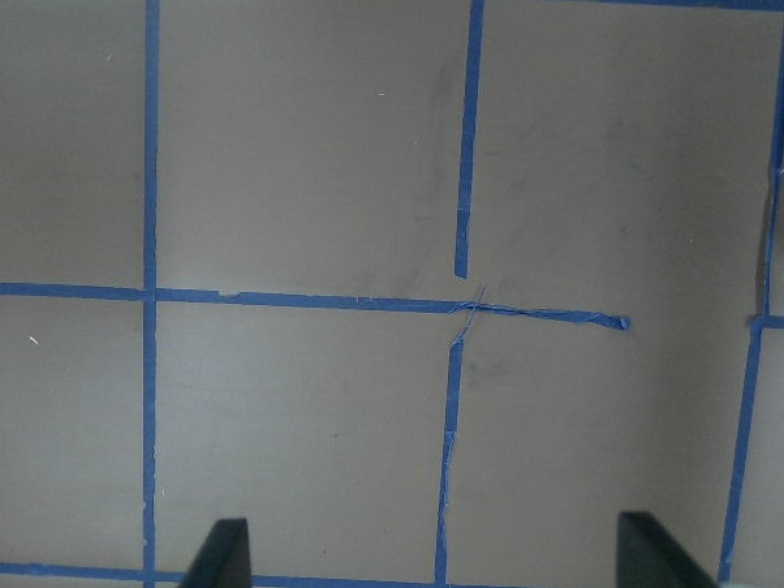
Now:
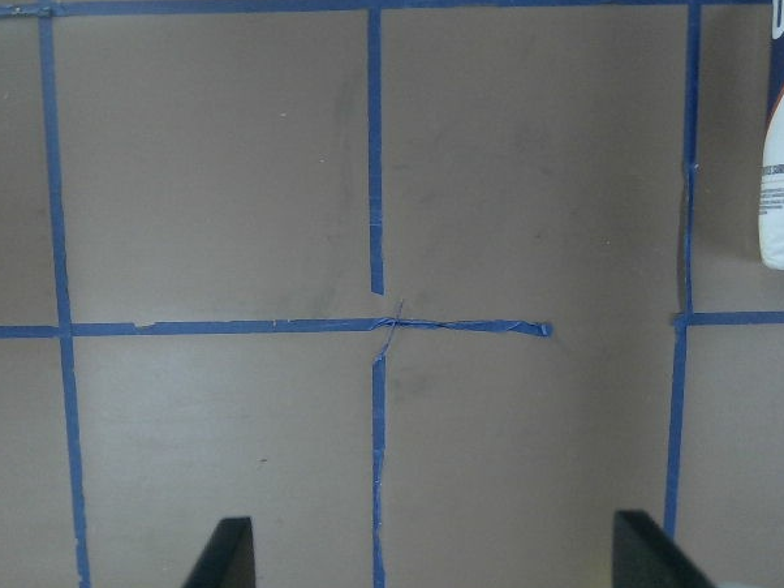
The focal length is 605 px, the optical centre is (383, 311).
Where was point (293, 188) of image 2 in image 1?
[386, 168]
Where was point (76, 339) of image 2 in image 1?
[160, 304]
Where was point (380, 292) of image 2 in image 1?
[463, 276]
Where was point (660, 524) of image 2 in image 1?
[722, 523]
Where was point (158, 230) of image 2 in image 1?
[249, 201]
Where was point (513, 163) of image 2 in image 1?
[604, 157]
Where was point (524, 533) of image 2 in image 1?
[586, 524]
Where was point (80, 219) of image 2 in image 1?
[173, 186]
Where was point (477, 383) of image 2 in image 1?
[551, 372]
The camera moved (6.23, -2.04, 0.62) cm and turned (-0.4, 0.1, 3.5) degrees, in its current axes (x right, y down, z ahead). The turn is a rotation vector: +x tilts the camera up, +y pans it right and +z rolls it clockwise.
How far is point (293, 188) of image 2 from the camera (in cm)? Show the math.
Match in image 1: (386, 168)
Lens distortion: small
Corrected for the turn = (386, 168) rotated by (0.4, -0.1, -3.5) degrees = (376, 164)
Shift in x = 376 - 293 = 83 px
Pixels from centre = 376 - 383 = -7 px
Depth = (focal length * move right - pixels from centre * move ahead) / shift = (605 * 6.23 - (-7) * 0.62) / 83 = (3769.15 - (-4.34)) / 83 = 3773.49 / 83 = 45.5 cm
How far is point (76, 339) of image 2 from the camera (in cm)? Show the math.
Match in image 1: (160, 304)
Lens distortion: small
Corrected for the turn = (160, 304) rotated by (0.4, -0.1, -3.5) degrees = (159, 313)
Shift in x = 159 - 76 = 83 px
Pixels from centre = 159 - 383 = -224 px
Depth = (focal length * move right - pixels from centre * move ahead) / shift = (605 * 6.23 - (-224) * 0.62) / 83 = (3769.15 - (-138.88)) / 83 = 3908.03 / 83 = 47.1 cm
